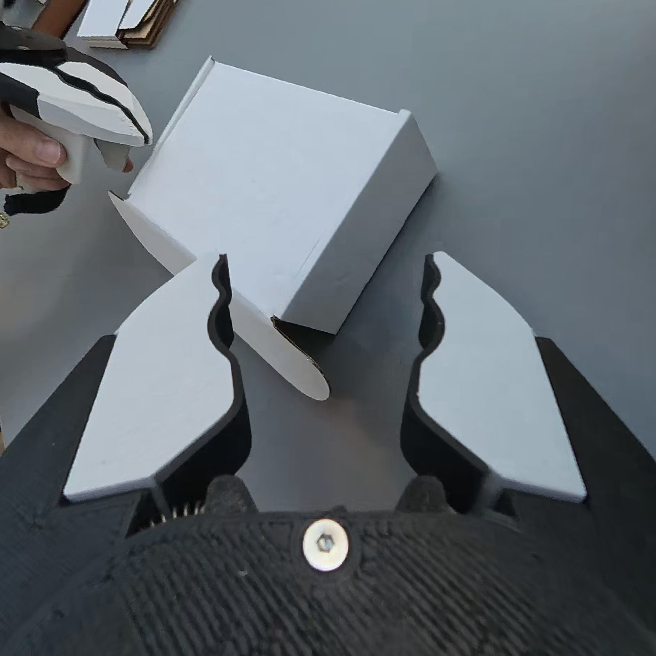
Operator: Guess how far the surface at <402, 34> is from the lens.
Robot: 22.0 centimeters
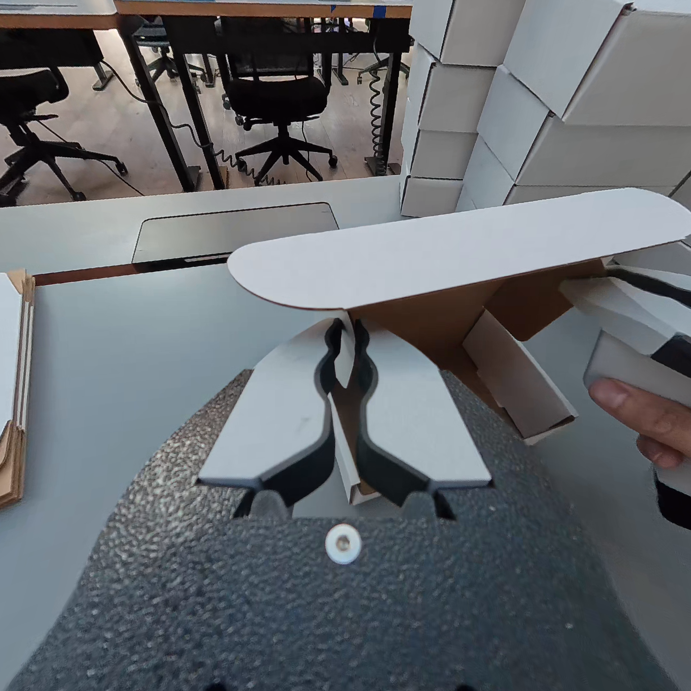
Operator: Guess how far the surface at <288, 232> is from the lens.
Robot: 38.7 centimeters
